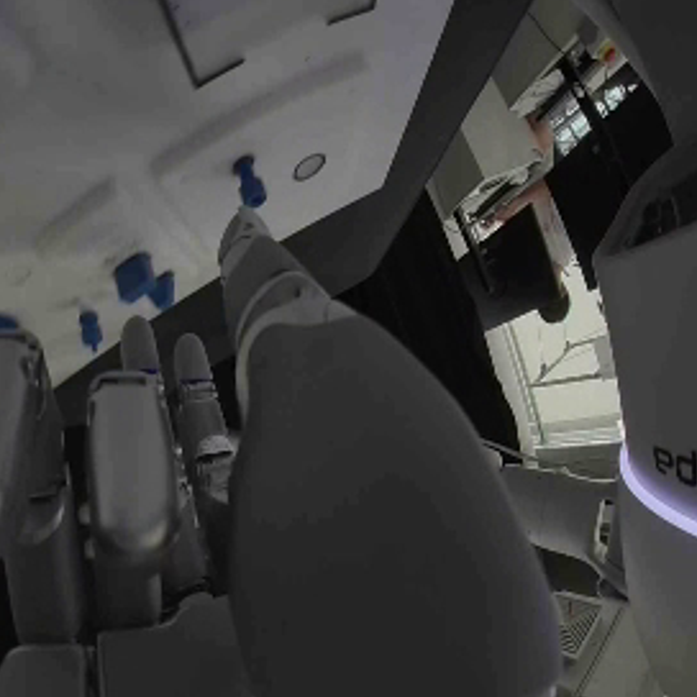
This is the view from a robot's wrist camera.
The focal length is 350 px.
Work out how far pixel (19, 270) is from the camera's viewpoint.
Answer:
approx. 11.8 cm
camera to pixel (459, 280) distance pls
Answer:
approx. 149.8 cm
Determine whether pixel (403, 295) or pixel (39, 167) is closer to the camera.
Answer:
pixel (39, 167)
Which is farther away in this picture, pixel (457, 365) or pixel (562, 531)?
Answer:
pixel (457, 365)
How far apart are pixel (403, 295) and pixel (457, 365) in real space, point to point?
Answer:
approx. 33.2 cm
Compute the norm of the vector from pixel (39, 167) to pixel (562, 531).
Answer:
approx. 58.1 cm
